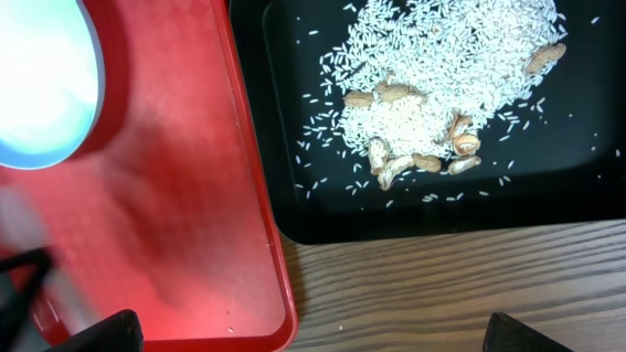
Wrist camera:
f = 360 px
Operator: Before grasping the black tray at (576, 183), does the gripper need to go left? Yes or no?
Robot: no
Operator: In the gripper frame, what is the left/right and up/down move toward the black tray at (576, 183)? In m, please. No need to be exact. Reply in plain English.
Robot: Aligning the claw with the black tray at (576, 183) in gripper coordinates takes 0.19 metres to the right and 0.03 metres down.
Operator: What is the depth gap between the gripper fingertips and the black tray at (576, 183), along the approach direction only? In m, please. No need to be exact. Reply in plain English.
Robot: The along-axis distance from the fingertips to the black tray at (576, 183) works out to 0.17 metres.
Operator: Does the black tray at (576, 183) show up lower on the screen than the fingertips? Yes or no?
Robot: No.
